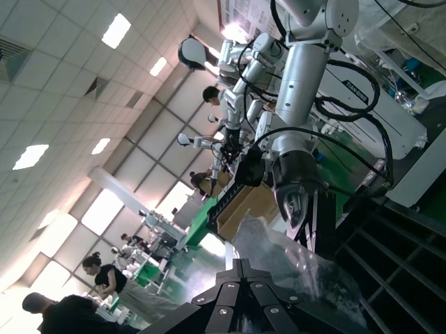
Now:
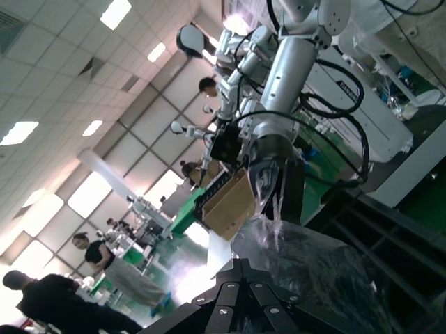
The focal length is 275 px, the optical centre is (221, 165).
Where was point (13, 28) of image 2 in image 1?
[19, 56]
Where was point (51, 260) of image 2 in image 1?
[68, 280]
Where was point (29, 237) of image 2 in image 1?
[46, 258]
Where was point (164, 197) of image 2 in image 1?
[175, 209]
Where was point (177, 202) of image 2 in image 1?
[189, 213]
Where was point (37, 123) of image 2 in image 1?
[47, 146]
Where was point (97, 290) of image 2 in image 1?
[116, 307]
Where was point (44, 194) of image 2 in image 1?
[58, 214]
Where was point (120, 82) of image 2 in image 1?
[124, 99]
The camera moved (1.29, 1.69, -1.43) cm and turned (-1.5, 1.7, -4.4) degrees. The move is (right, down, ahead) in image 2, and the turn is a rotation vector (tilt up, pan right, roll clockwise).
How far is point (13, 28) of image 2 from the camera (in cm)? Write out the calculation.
In image 1: (19, 56)
Lens distortion: small
Without the rotation = (19, 56) rotated by (1.5, -1.7, 4.4) degrees = (13, 29)
Shift in y = 29 - 28 = 1 px, too small to triangulate
Depth by eye ≈ 309.0 cm
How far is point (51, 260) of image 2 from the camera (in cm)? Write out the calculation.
In image 1: (68, 280)
Lens distortion: small
Without the rotation = (68, 280) rotated by (1.5, -1.7, 4.4) degrees = (51, 261)
Shift in y = 261 - 260 = 1 px, too small to triangulate
Depth by eye ≈ 694.5 cm
